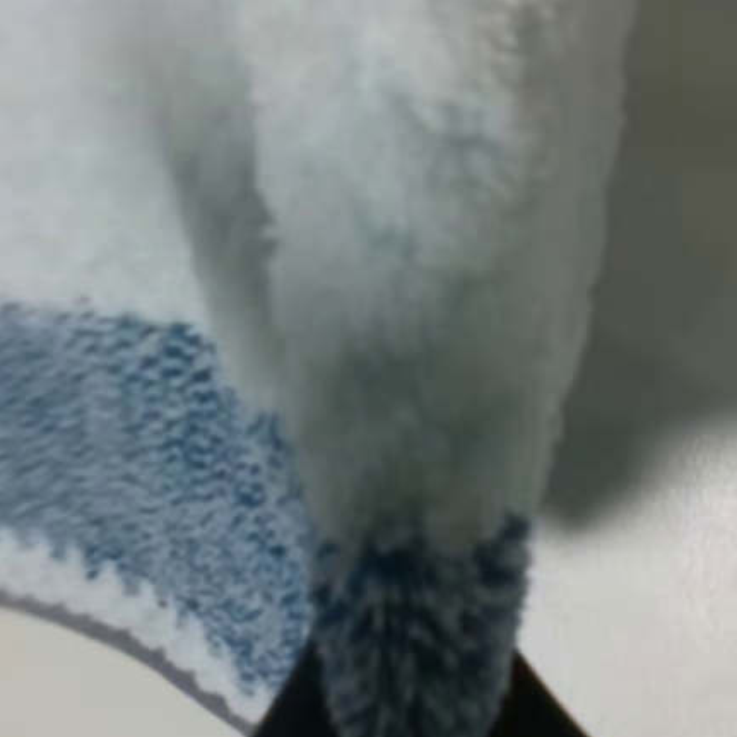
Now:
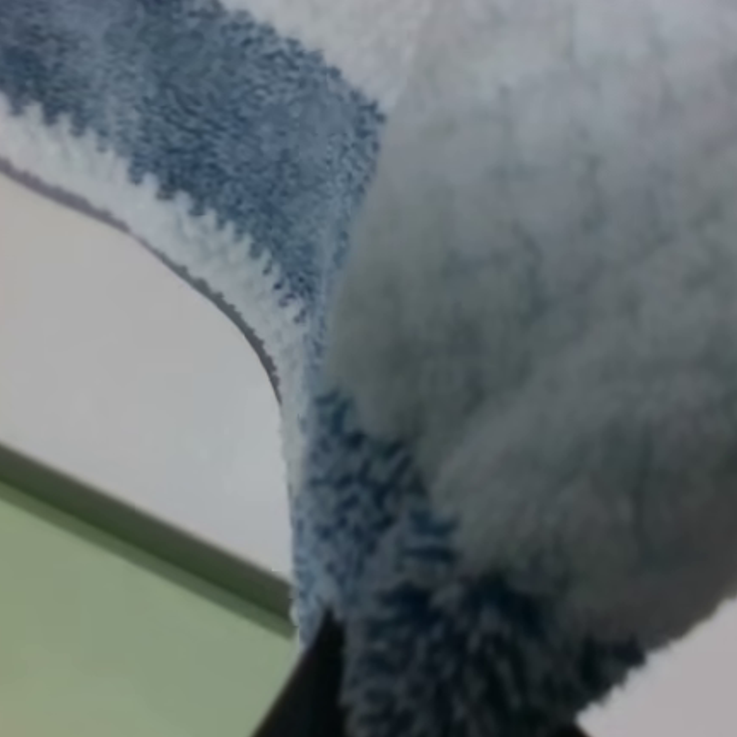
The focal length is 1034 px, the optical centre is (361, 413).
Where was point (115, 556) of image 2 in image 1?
out of view
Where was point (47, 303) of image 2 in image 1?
[63, 702]
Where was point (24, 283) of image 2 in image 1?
[28, 684]
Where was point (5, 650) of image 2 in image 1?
out of view
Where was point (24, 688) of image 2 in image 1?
out of view
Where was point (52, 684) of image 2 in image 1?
out of view
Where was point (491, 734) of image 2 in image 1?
on the gripper
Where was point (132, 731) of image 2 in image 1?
out of view
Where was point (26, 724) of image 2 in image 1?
out of view
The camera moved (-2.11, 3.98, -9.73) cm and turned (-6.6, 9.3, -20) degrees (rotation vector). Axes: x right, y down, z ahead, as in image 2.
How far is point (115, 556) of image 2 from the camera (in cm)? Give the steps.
In image 1: out of view, so can't triangulate
Depth ≈ 34.6 cm
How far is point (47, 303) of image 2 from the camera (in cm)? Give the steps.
In image 1: (63, 702)
Lens distortion: small
With the camera's turn undone = (63, 702) rotated by (6.6, -9.3, 20) degrees = (-185, 441)
Shift in x = -185 − 47 = -232 px
Pixels from centre = -185 − 361 = -546 px
Depth = (focal length × move right − pixels from centre × move ahead) / shift = (1034 × (-2.11) − (-546) × (-9.73)) / (-232) = (-2181.74 − 5312.58) / (-232) = -7494.32 / (-232) = 32.3 cm
